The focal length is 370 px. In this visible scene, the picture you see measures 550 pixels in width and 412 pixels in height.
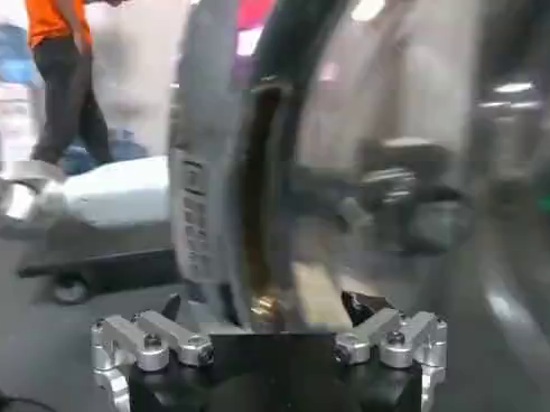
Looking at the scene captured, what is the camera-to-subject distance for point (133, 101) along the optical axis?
120.33 inches

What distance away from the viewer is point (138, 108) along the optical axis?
307.8 centimetres

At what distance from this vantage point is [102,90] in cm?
297.4

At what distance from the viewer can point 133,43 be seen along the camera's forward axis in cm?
295.8

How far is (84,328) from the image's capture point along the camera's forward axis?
1.09 meters

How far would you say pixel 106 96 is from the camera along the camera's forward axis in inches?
117.85
